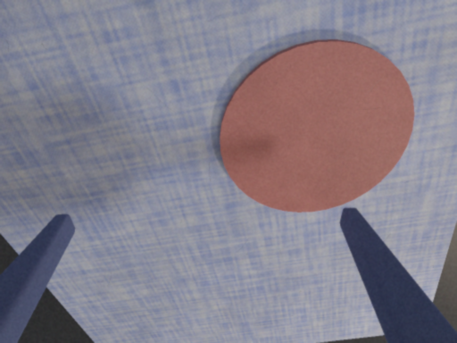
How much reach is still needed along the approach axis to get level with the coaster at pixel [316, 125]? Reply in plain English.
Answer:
About 5.7 cm along the axis.
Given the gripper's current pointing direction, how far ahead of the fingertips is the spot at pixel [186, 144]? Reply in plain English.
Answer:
6.0 cm along the approach axis.
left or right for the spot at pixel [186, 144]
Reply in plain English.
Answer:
The answer is left.
